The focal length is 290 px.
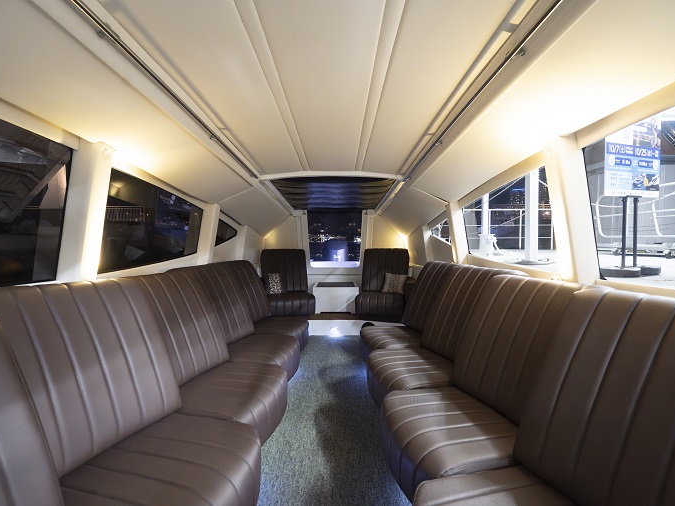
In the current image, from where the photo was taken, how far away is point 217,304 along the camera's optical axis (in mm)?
2647

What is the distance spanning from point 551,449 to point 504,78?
1550 mm

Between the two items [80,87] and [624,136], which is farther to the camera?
[624,136]

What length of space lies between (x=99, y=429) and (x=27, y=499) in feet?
1.47

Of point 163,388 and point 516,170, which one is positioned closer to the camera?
point 163,388

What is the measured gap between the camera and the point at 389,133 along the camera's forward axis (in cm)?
222

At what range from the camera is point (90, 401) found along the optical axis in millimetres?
1185

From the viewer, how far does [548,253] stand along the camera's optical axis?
2290 millimetres

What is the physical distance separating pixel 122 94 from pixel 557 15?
182cm

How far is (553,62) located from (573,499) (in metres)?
1.60

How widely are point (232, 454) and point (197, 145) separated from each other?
191 centimetres

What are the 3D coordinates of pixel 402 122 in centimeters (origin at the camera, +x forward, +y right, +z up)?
(202, 47, 93)

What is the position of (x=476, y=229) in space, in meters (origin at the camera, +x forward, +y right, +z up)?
(3.60, 1.78, 0.30)

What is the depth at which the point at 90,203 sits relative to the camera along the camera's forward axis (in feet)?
5.80

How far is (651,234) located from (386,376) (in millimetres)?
1786

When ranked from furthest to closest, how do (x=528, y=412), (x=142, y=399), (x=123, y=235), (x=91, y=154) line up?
(x=123, y=235)
(x=91, y=154)
(x=142, y=399)
(x=528, y=412)

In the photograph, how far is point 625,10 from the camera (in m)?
0.84

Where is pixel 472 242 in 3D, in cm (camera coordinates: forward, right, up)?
(368, 176, 14)

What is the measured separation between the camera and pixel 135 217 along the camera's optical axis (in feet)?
7.76

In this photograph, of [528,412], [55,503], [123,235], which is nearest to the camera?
[55,503]

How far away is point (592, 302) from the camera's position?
114 centimetres

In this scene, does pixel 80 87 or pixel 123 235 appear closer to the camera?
pixel 80 87

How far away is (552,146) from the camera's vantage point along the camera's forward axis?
1749 millimetres
